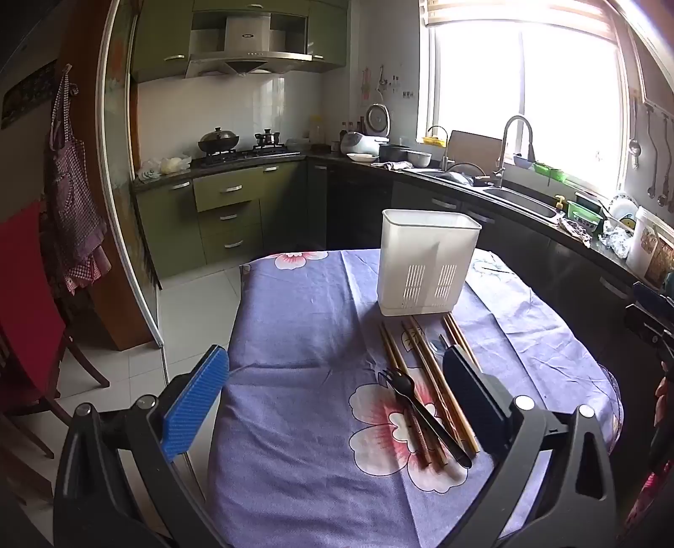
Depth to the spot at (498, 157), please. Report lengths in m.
1.149
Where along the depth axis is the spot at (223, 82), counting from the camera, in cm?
157.1
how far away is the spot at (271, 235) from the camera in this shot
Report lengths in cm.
197.4
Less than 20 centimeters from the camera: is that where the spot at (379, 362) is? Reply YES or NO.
NO
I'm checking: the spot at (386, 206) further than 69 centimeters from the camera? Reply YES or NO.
YES
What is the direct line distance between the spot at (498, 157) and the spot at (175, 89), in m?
2.368
